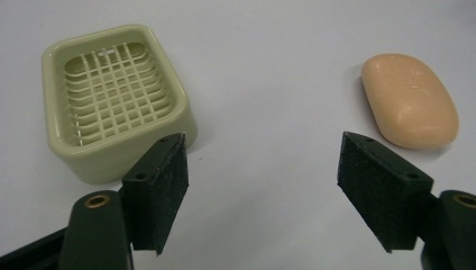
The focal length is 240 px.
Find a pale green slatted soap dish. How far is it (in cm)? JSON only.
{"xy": [118, 106], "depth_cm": 17.5}
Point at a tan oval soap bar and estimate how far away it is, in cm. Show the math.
Pixel: (413, 109)
Opposite edges: (374, 113), (445, 88)
Span in the image = √((445 − 374)² + (113 − 88)²) = 75 px
Actual span ≈ 5.7 cm
Distance = focal length × actual span ÷ span in the image = 240 × 5.7 ÷ 75 = 18.2 cm
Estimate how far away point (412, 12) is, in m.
0.29
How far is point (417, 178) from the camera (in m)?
0.07
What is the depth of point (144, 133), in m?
0.14
